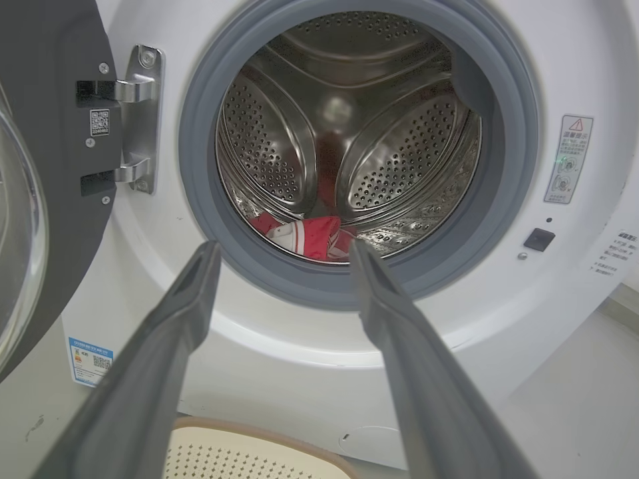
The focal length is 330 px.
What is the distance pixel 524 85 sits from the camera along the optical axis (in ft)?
0.91

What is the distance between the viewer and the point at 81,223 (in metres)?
0.27

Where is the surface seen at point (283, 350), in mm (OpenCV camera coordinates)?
(-50, 148, 442)

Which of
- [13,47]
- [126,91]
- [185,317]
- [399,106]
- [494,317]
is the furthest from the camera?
[399,106]

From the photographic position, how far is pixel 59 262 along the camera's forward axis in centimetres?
26.4

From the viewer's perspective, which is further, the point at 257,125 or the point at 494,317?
the point at 257,125

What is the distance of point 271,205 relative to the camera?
2.515 feet

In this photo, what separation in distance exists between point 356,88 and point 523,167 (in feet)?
1.36

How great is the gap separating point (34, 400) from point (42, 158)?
1.614 feet

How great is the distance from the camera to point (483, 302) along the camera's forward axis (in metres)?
0.40

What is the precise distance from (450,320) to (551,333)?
0.357 ft

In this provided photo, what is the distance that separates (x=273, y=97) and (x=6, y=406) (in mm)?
699

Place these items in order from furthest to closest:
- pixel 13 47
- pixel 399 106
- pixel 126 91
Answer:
pixel 399 106, pixel 126 91, pixel 13 47

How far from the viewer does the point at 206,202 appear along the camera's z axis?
1.139 feet

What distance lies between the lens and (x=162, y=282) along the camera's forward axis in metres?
0.39

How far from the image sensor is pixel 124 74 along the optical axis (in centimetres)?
27.6

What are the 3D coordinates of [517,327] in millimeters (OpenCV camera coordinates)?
(223, 100, 391)

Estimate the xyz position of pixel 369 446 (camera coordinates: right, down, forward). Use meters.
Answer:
(0.079, 0.333, 0.542)

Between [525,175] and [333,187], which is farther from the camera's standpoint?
[333,187]

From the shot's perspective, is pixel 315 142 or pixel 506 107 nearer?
pixel 506 107

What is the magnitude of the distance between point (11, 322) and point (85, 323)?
0.990 ft

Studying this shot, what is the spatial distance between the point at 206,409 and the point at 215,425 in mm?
110

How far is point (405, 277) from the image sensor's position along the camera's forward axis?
399mm
